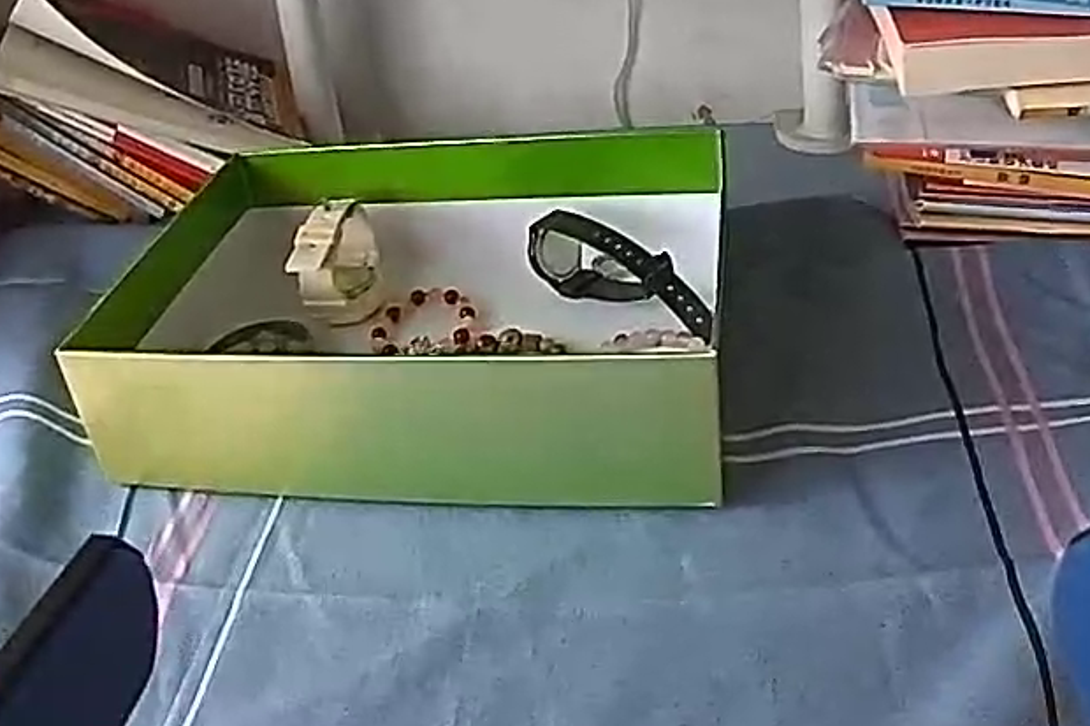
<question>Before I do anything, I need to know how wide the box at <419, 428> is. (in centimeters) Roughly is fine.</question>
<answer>29</answer>
